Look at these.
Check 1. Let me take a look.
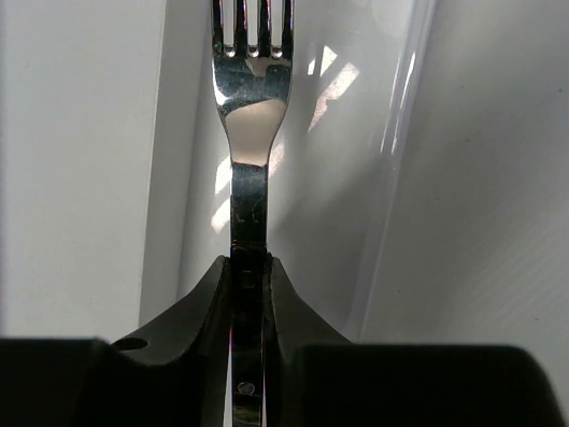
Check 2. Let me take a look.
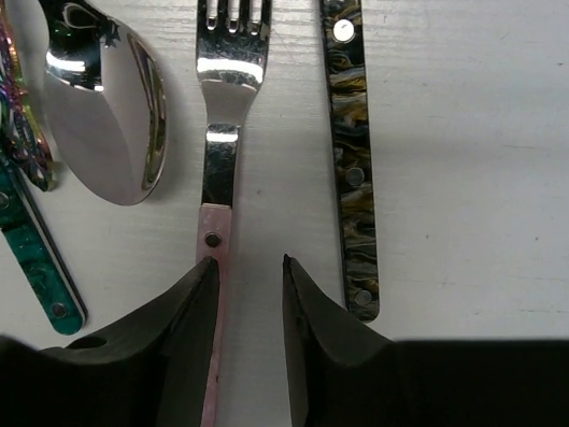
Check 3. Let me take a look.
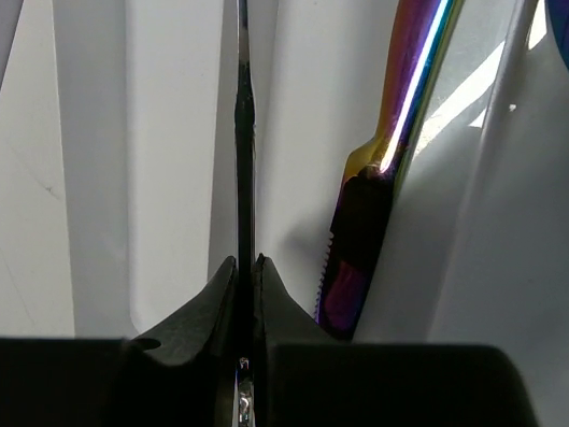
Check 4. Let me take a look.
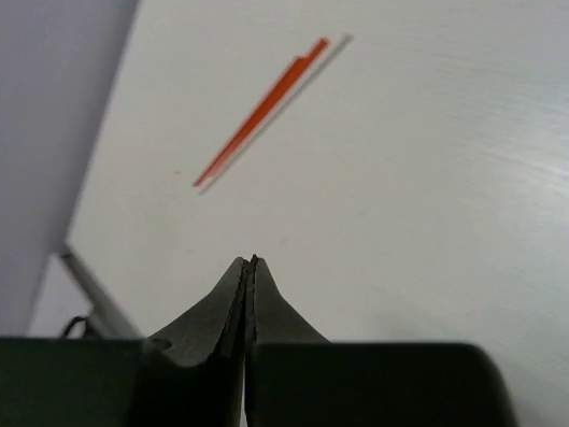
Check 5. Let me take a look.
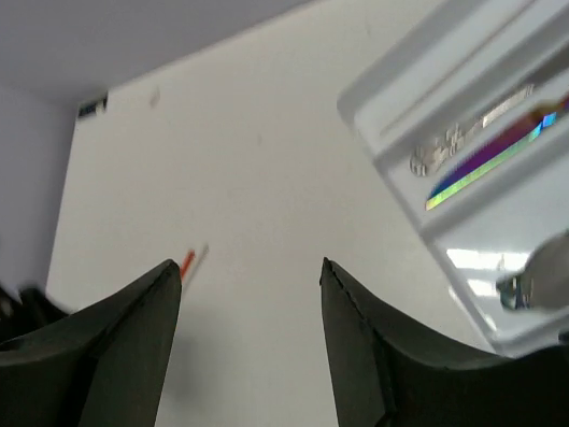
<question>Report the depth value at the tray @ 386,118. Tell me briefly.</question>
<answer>That's 16.5 inches.</answer>
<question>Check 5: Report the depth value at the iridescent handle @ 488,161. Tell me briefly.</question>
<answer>13.6 inches from the camera.</answer>
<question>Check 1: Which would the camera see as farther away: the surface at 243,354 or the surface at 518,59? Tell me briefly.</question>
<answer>The surface at 518,59 is deeper.</answer>
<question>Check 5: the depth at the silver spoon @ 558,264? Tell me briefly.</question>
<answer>About 11.3 inches from the camera.</answer>
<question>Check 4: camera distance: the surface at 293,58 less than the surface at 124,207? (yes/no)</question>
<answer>Yes.</answer>
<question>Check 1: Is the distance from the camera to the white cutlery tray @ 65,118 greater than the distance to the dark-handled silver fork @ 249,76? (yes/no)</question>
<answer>Yes.</answer>
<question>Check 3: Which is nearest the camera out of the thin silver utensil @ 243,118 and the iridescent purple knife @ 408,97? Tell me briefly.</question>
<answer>Pretty sure it's the iridescent purple knife.</answer>
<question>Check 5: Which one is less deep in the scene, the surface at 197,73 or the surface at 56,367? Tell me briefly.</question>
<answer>Closer: the surface at 56,367</answer>
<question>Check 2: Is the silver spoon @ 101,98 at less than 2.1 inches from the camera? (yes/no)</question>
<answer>No.</answer>
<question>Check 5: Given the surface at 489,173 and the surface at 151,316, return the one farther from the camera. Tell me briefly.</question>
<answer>I'd go with the surface at 489,173.</answer>
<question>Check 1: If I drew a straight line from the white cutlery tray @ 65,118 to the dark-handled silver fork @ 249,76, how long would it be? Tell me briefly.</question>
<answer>About 4.4 inches, straight-line.</answer>
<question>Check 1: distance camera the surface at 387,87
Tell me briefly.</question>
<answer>Depth: 6.5 inches.</answer>
